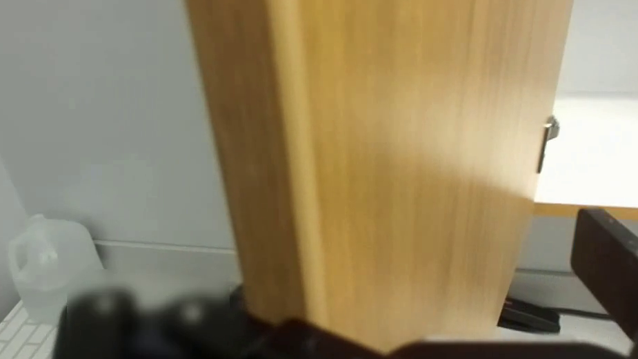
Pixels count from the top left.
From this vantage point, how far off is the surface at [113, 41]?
~95.2 centimetres.
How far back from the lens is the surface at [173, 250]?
~122.1 centimetres.
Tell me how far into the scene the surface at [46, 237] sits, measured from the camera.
~113.1 centimetres.
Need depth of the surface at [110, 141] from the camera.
~109.2 centimetres.
